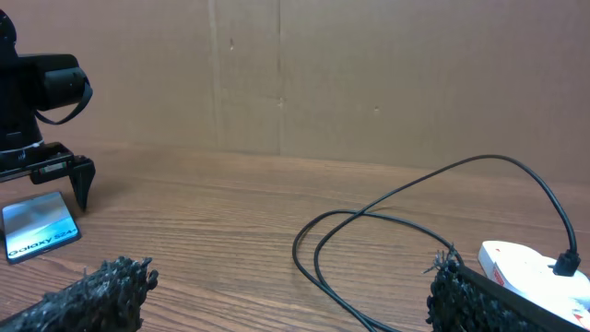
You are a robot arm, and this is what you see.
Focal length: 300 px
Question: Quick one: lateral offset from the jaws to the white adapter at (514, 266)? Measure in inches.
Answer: 8.5 in to the right.

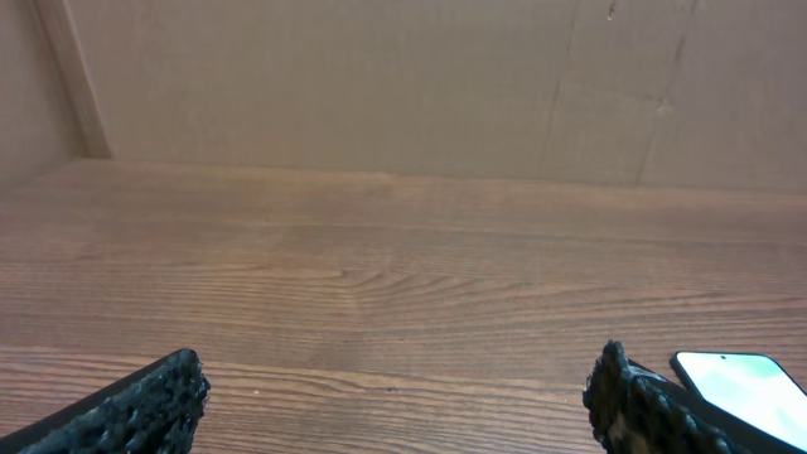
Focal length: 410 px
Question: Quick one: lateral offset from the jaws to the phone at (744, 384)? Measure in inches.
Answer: 9.6 in to the right.

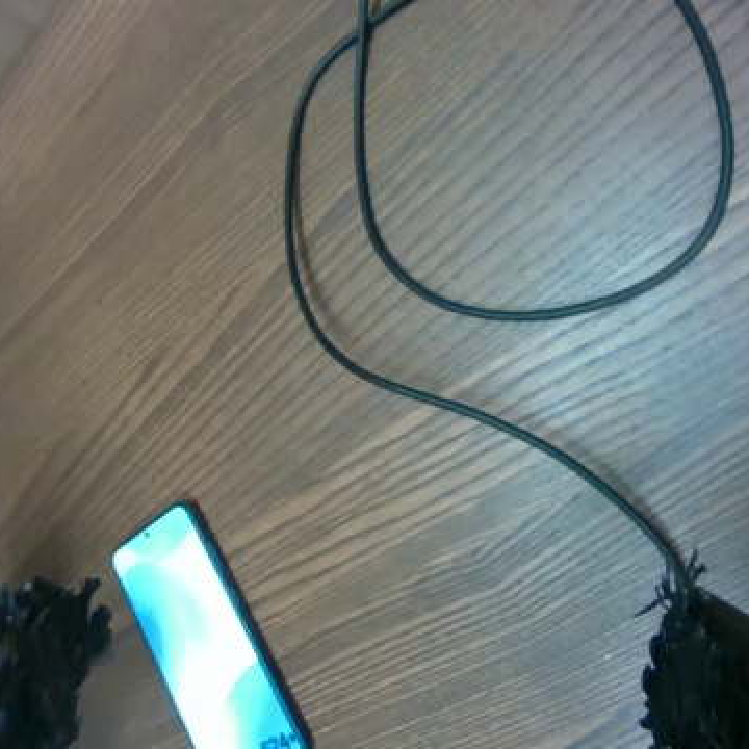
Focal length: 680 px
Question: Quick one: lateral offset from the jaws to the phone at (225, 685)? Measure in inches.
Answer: 3.5 in to the left.

